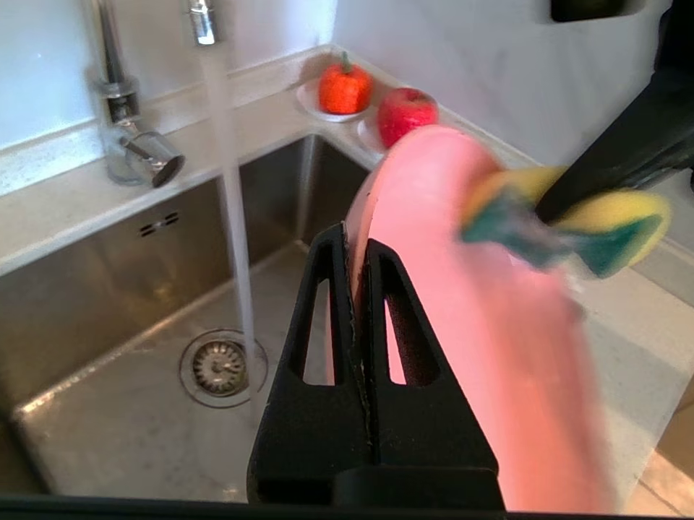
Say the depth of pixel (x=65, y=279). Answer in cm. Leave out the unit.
49.0
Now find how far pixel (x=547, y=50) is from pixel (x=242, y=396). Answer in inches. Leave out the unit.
22.0
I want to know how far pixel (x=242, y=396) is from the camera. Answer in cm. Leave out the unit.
63.6
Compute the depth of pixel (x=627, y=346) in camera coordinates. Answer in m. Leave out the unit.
0.477
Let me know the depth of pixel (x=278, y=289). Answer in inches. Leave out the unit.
29.8
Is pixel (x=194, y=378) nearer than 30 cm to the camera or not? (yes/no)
No
